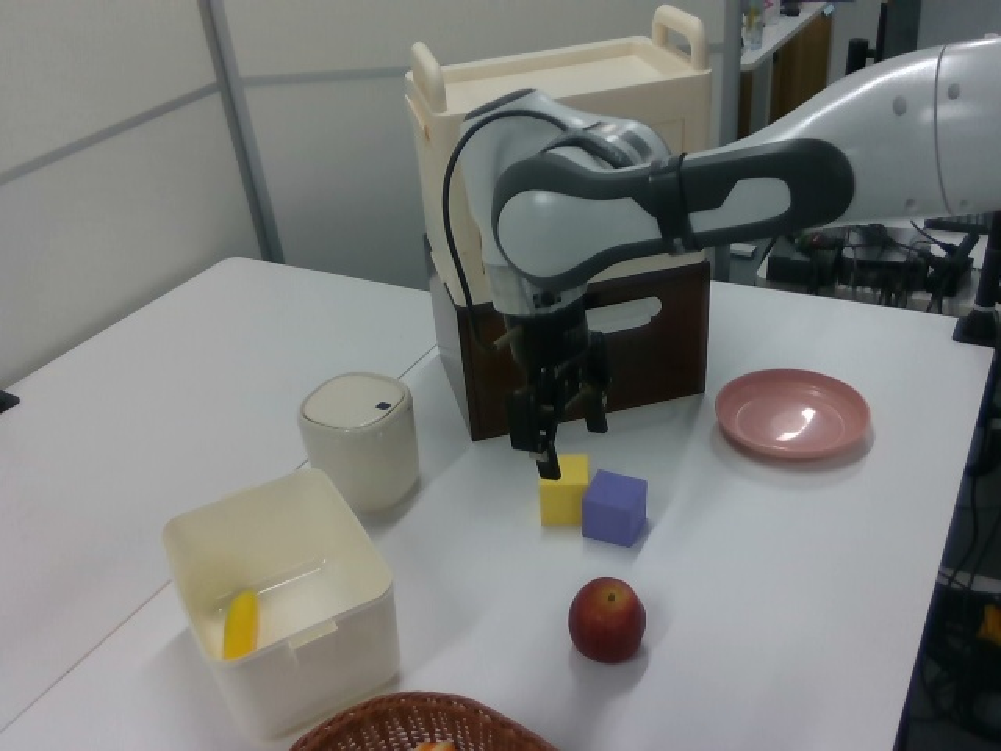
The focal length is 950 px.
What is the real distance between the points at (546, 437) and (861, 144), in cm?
39.2
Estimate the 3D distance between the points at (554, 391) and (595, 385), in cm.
6.2
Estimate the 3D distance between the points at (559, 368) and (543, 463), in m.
0.091
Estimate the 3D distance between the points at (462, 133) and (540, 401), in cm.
25.8
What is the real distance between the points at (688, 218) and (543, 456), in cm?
31.9
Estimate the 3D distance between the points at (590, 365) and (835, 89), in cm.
40.3
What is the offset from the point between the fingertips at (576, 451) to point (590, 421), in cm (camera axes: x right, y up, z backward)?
1.7, 2.8, -3.0
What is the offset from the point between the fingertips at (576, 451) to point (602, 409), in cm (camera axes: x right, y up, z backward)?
2.8, 4.1, -1.3
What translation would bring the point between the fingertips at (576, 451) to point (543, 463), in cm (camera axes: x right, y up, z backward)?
-3.5, -0.8, 4.8
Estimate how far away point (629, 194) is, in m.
0.657
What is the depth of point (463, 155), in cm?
80.5
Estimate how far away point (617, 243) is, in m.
0.677
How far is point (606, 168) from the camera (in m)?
0.708
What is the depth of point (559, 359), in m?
0.864
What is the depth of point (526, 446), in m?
0.876
